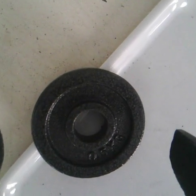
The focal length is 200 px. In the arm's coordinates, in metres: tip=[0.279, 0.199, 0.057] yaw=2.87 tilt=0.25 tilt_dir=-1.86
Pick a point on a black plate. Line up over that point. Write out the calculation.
Black plate: at (88, 123)
Spot straight below the gripper: (87, 120)
Offset right in the image ≈ 0.002 m
Offset up in the image ≈ -0.003 m
Image right, in the arm's axes = (cos(yaw), sin(yaw)) = (cos(2.87), sin(2.87)) = (-0.963, 0.268)
Image up, in the arm's axes = (-sin(yaw), cos(yaw)) = (-0.268, -0.963)
Move = offset right × image right + offset up × image up = 0.002 × (-0.963, 0.268) + (-0.003) × (-0.268, -0.963) = (-0.001, 0.003) m
New position = tip + move = (0.279, 0.199) + (-0.001, 0.003) = (0.278, 0.202) m
Distance to move = √((-0.001)² + 0.003²) = 0.003 m
Lined up before moving (within 0.02 m)? 0.003 < 0.02, so yes
